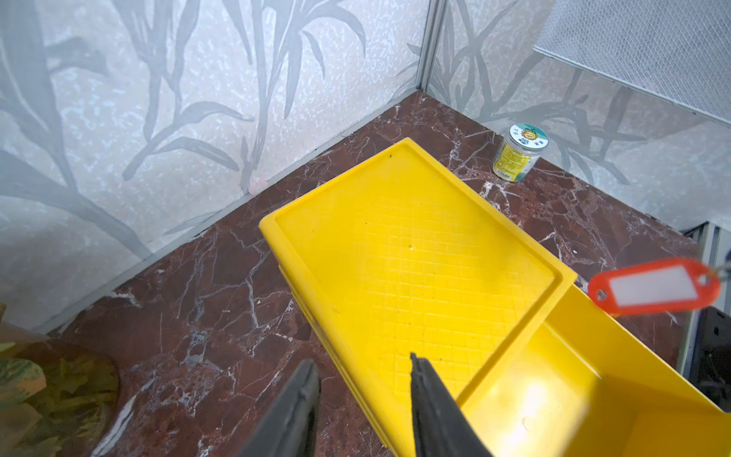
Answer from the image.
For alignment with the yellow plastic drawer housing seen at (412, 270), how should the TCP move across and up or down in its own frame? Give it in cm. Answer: Right: 4.0 cm; down: 3.6 cm.
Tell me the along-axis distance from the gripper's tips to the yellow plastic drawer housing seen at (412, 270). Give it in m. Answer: About 0.109 m.
